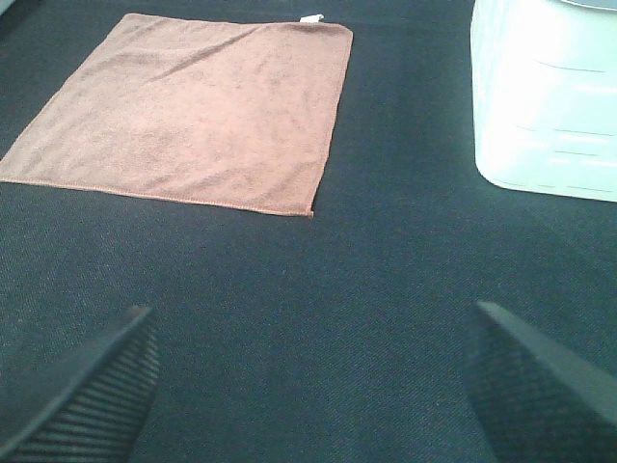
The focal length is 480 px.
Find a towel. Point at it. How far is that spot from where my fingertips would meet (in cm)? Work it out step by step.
Where the fingertips would meet: pixel (309, 340), depth ≈ 12.0 cm
Towel: pixel (185, 111), depth ≈ 54.6 cm
Ahead = object depth - fingertip depth = 54.6 - 12.0 = 42.6 cm
Right of the fingertips ≈ -13.9 cm
Down from the fingertips ≈ -14.8 cm
Total distance = sqrt(ahead^2 + right^2 + down^2) = sqrt(42.6^2 + (-13.9)^2 + (-14.8)^2) = 47.2 cm
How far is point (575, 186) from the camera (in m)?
0.442
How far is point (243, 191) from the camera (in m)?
0.470
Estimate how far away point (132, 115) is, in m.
0.542
